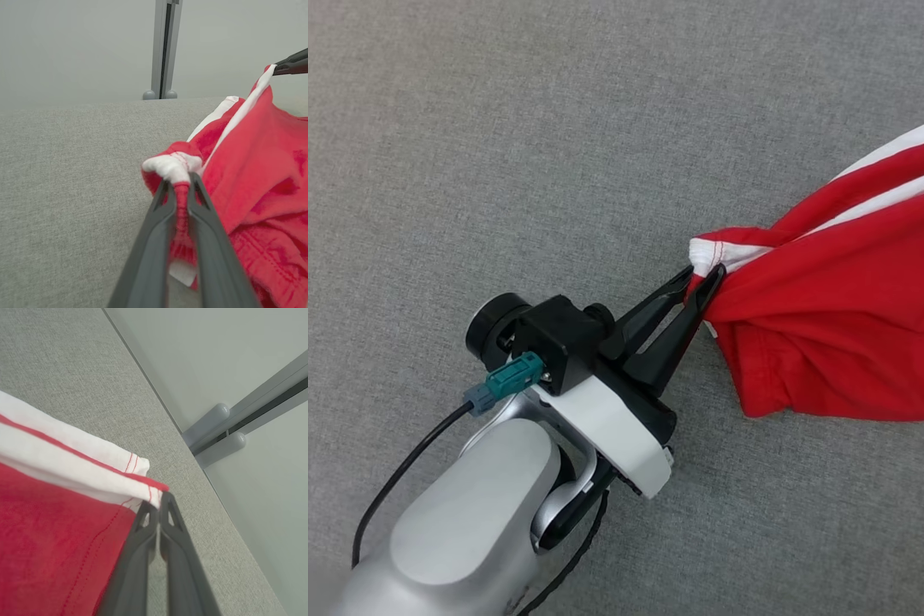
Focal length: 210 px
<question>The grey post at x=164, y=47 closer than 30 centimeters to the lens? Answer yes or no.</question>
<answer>no</answer>
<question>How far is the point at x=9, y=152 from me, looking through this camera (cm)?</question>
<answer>22.1</answer>
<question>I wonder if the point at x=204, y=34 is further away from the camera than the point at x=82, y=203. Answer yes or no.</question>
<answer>yes</answer>
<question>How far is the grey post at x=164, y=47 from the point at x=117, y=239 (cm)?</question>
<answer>60.0</answer>
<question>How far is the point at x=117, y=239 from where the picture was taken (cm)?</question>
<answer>14.6</answer>
